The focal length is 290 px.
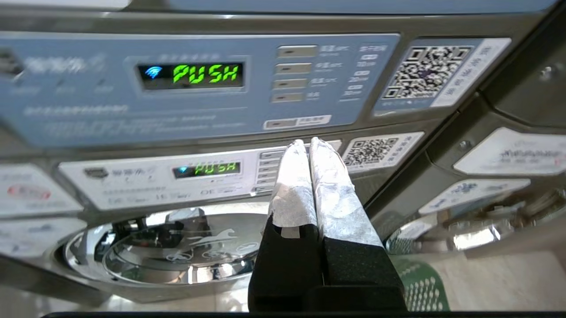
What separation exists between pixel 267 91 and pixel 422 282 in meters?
1.04

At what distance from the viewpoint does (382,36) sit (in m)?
0.20

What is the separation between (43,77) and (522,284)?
5.713 feet

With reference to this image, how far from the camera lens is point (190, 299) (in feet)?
3.47

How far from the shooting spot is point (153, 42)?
170 mm

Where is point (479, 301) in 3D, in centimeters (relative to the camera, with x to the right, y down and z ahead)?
(82.1, 59.2, 121.7)

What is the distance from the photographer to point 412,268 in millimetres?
1027

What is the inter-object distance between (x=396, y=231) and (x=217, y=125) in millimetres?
604

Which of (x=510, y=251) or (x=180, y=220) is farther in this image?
(x=510, y=251)

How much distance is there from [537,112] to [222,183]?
0.38 meters

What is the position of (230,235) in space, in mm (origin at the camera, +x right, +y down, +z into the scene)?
(-109, 150, 584)

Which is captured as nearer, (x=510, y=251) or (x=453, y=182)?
(x=453, y=182)

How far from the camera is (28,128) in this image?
0.21 metres

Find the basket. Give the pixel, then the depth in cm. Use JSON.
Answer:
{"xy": [420, 282], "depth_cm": 102.0}

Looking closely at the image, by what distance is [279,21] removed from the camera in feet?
0.58

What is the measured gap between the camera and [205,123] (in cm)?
24.3

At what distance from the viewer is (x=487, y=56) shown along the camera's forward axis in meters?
0.26
